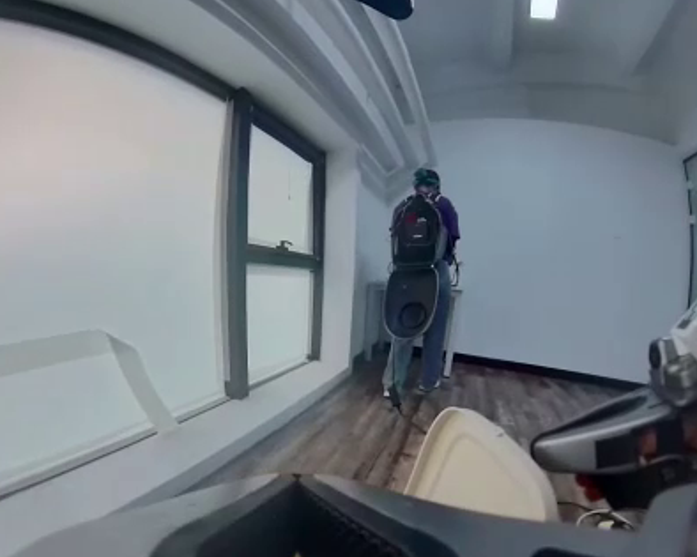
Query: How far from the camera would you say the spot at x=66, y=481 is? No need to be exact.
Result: Roughly 39 centimetres.
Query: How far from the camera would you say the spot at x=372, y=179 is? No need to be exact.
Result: Roughly 260 centimetres.
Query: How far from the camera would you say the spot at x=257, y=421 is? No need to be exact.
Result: Roughly 107 centimetres.
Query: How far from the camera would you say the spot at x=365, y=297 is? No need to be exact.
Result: Roughly 241 centimetres.
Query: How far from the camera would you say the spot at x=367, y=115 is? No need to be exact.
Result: Roughly 204 centimetres.
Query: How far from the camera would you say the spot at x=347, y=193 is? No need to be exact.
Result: Roughly 213 centimetres.
